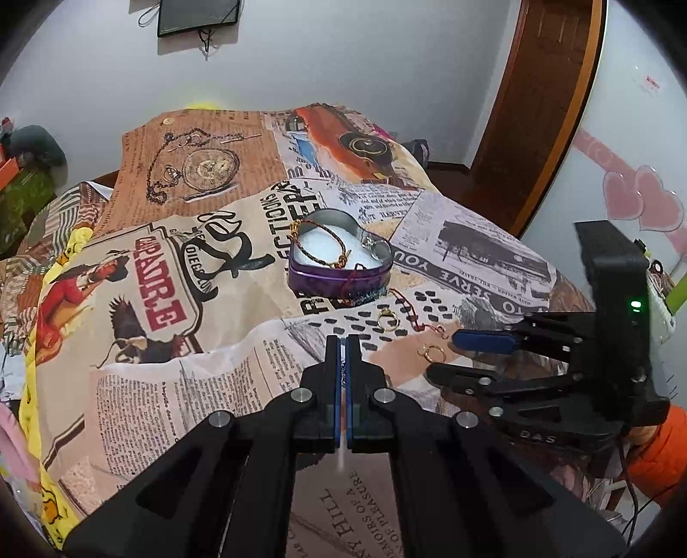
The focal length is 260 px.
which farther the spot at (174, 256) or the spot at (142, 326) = the spot at (174, 256)
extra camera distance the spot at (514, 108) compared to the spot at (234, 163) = 870 millimetres
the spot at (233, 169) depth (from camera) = 487 millimetres
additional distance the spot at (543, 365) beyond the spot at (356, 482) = 70 millimetres
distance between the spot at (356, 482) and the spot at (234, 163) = 575 millimetres
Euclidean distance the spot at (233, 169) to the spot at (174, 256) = 321 millimetres
